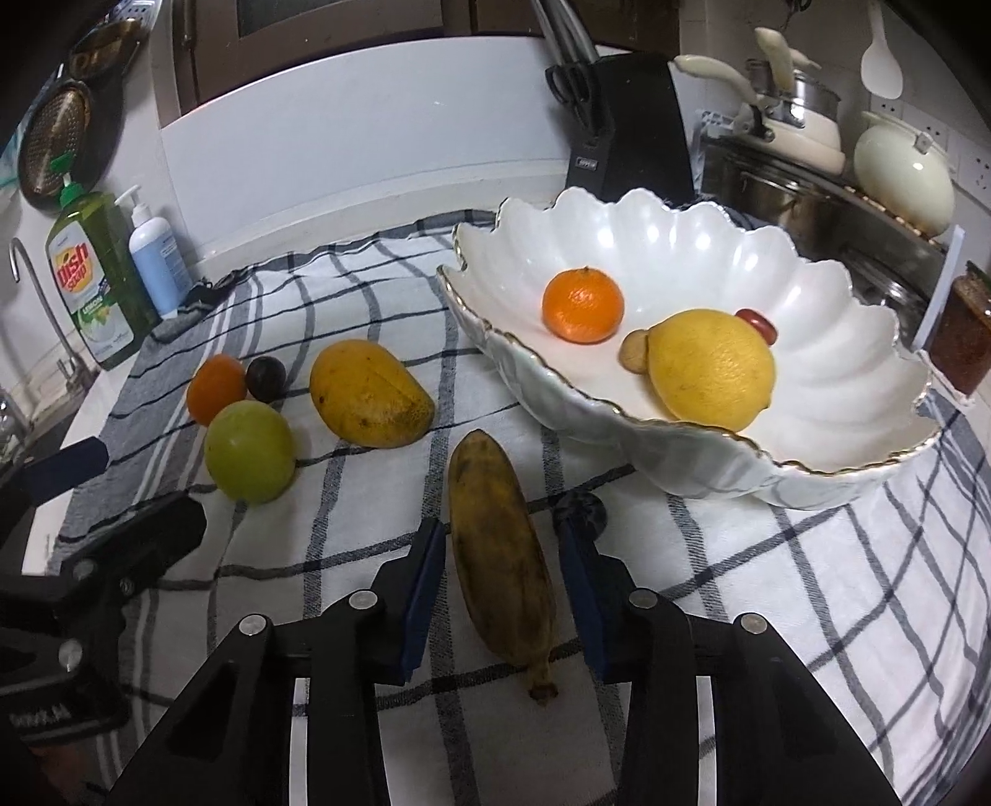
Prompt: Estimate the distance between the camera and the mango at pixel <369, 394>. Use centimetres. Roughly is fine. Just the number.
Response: 17

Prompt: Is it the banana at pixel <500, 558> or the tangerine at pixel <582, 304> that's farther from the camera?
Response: tangerine

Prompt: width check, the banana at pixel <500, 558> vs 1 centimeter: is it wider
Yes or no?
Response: Yes.

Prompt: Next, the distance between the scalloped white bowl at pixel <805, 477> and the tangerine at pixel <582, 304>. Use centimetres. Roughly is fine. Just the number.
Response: 14

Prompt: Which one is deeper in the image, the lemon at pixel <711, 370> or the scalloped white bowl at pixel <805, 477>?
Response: lemon

